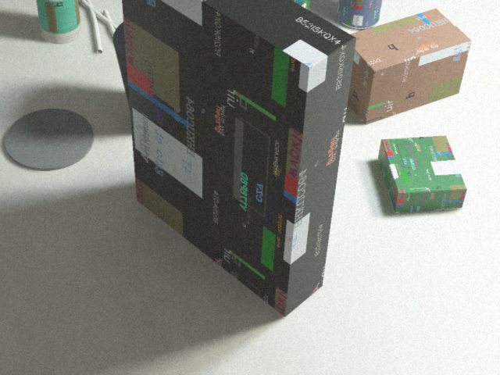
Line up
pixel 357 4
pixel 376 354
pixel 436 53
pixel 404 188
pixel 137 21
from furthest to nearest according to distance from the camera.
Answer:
pixel 357 4
pixel 436 53
pixel 404 188
pixel 376 354
pixel 137 21

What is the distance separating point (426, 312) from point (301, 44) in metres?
0.323

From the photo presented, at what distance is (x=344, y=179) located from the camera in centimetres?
102.5

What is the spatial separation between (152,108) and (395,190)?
267 mm

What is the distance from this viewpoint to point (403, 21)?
3.581 feet

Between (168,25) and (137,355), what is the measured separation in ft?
0.954

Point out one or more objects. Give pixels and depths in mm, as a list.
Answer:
- coaster (49, 139): 1047 mm

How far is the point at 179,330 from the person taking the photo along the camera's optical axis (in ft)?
2.900

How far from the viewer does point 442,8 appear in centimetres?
124.3

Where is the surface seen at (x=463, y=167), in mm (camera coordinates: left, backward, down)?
(-228, -1043, -21)

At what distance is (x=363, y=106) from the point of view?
1.075 m

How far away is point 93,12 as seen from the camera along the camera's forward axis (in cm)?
120.5

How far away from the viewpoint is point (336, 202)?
100.1cm

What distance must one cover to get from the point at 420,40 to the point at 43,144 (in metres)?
0.423

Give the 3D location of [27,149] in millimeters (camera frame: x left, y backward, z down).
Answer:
(235, -1035, -40)

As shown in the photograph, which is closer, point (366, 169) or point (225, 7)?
point (225, 7)

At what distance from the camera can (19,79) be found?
112.1 centimetres

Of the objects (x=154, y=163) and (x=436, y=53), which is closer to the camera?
(x=154, y=163)
